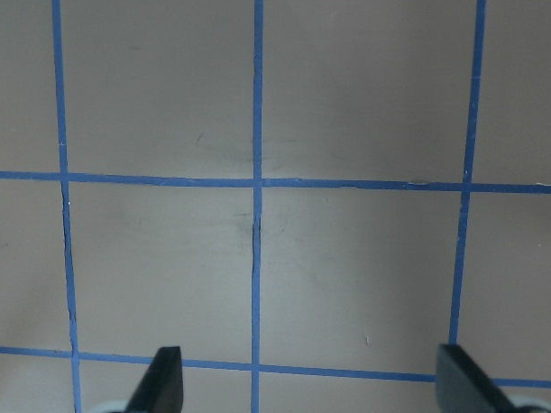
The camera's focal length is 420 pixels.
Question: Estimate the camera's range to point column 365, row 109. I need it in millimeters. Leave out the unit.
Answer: 473

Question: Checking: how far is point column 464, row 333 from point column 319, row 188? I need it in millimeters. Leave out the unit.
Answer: 249

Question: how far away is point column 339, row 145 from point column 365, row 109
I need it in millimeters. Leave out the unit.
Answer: 50

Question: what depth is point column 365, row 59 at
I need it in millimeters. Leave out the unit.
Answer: 465

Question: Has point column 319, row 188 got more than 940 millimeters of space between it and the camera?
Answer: no

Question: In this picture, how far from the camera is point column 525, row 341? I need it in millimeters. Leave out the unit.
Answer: 501

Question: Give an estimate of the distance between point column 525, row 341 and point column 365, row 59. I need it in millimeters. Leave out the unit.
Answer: 384

